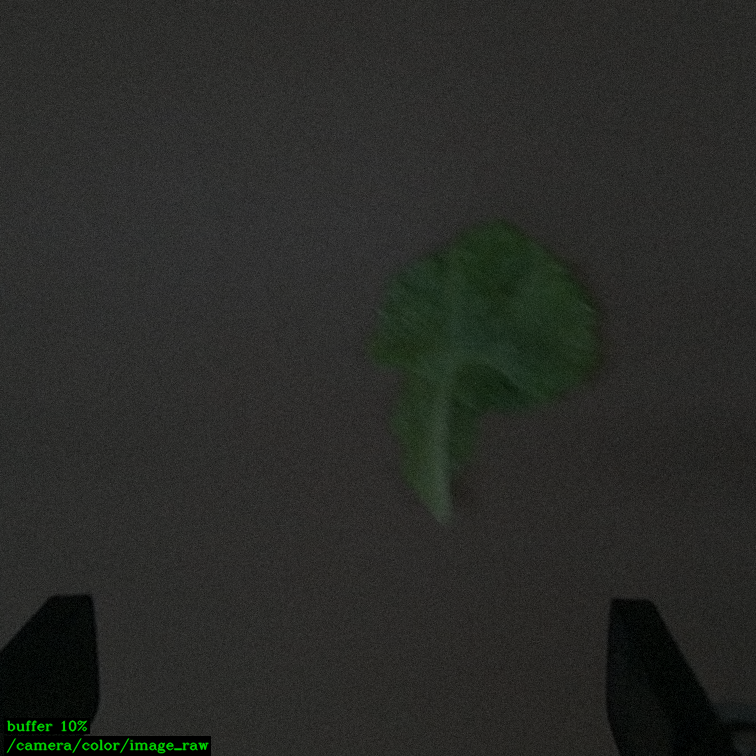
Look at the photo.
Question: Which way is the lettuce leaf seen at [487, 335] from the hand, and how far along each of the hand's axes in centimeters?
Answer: Right by 5.6 cm, up by 2.4 cm, forward by 33.5 cm

